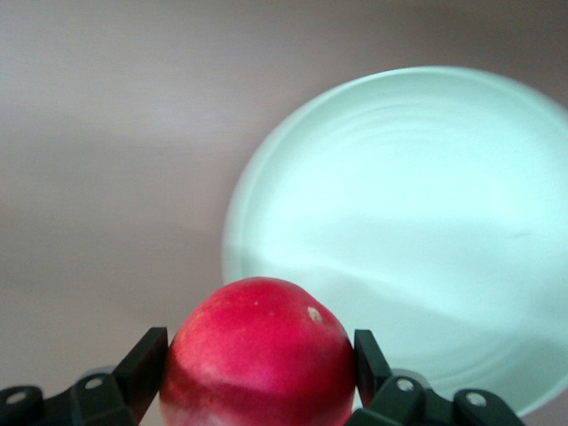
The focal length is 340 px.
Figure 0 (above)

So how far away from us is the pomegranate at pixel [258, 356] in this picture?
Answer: Roughly 4.7 inches from the viewpoint.
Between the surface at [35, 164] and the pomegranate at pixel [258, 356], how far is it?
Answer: ~9.9 inches
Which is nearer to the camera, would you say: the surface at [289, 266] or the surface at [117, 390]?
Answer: Should be the surface at [117, 390].
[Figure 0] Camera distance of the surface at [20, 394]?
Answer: That's 4.0 inches.
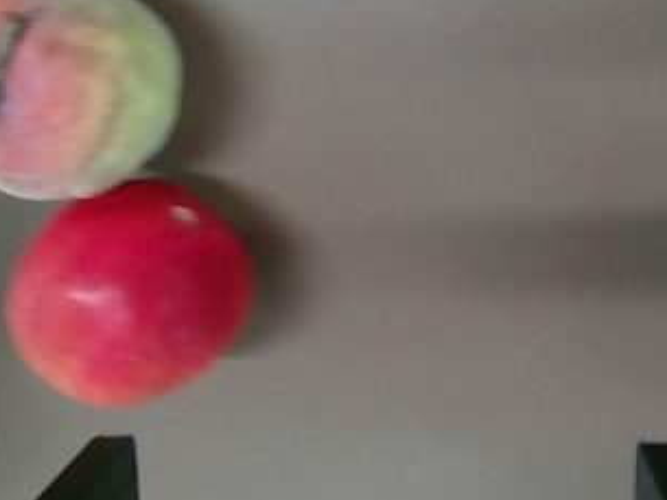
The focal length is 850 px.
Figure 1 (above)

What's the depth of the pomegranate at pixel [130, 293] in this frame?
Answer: It's 11.2 inches away.
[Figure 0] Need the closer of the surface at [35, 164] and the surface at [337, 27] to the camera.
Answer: It's the surface at [337, 27].
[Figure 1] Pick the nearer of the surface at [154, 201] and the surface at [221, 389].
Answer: It looks like the surface at [154, 201] is nearer.
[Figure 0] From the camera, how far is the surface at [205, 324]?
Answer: Maybe 5.2 inches.
